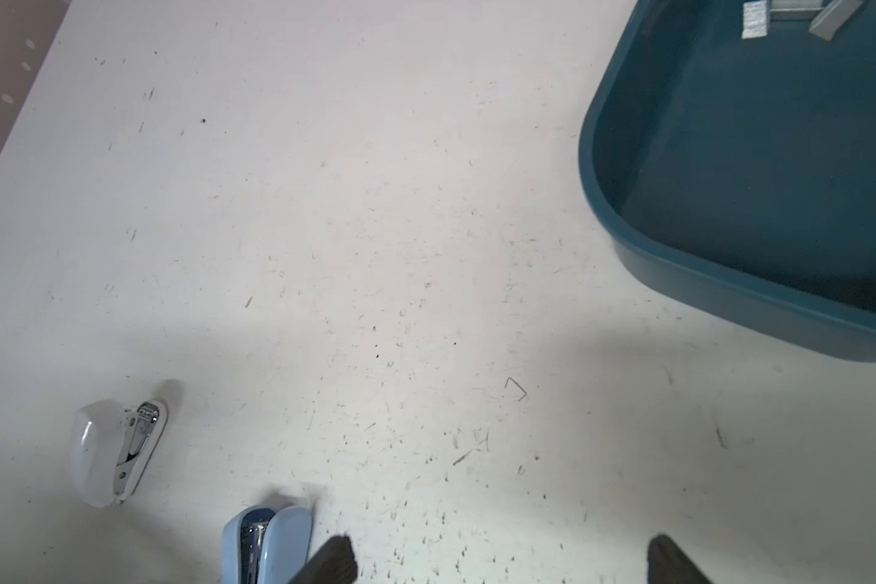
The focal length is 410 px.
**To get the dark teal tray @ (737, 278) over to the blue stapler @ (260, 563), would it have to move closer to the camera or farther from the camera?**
farther

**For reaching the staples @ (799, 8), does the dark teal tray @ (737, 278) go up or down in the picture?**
up

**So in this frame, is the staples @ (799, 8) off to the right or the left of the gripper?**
right

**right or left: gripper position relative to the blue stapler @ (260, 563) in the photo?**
right

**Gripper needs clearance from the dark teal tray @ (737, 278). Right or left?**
left

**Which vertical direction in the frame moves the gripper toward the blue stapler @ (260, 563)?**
down

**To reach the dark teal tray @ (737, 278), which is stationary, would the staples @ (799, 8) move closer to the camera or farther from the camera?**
closer

